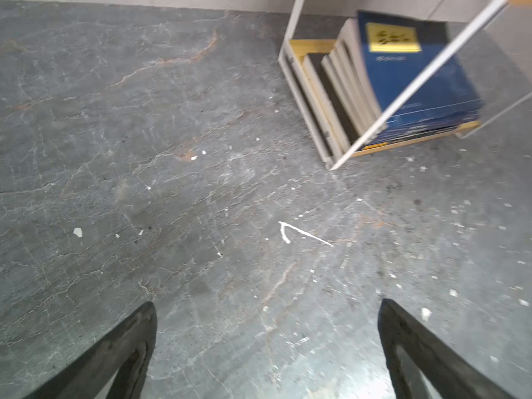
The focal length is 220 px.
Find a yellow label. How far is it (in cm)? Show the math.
Location: (389, 38)
Edges: (393, 52), (394, 25)
Size in pixels = √((394 − 393)² + (52 − 25)²) = 27 px
True size ≈ 3.5 cm
Depth = focal length × true size / size in pixels = 220 × 3.5 / 27 = 28.5 cm
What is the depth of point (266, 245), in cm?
24.6
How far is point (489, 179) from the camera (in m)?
0.378
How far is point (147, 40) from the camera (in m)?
0.326
